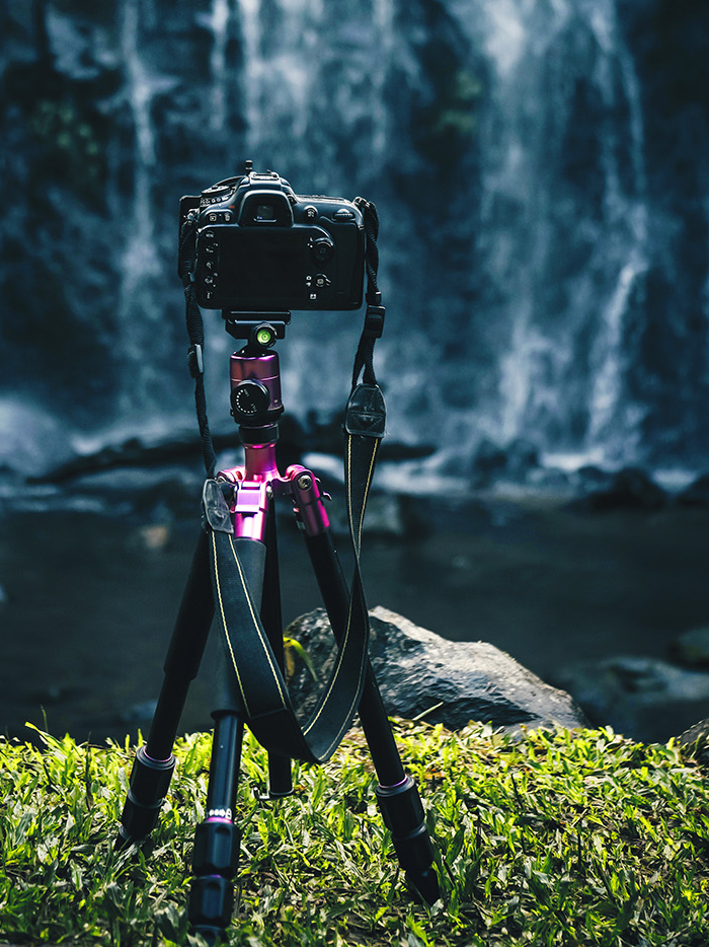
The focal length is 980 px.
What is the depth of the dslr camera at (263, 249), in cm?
202.3
